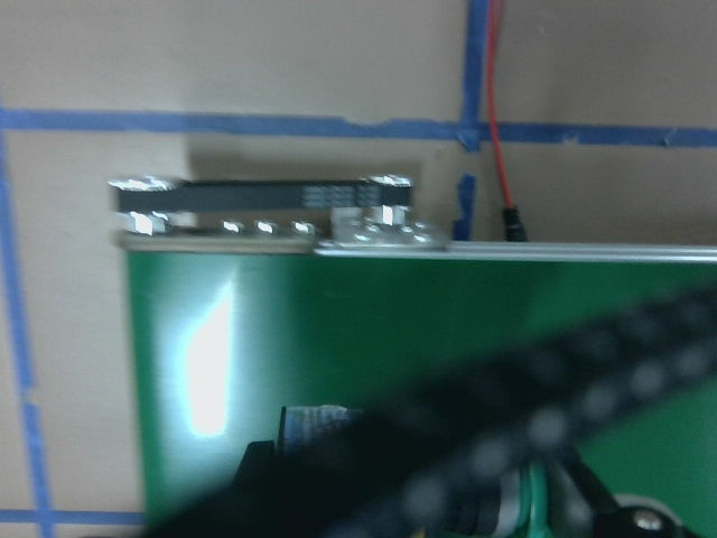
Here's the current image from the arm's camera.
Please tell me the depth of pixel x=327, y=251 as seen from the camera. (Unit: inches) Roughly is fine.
approx. 8 in

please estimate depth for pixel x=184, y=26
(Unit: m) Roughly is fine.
approx. 0.25 m

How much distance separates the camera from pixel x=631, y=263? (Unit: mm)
approx. 212 mm

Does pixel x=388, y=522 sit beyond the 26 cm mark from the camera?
no

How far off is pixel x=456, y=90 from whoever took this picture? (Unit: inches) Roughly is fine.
approx. 10 in

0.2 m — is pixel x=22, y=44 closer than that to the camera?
no

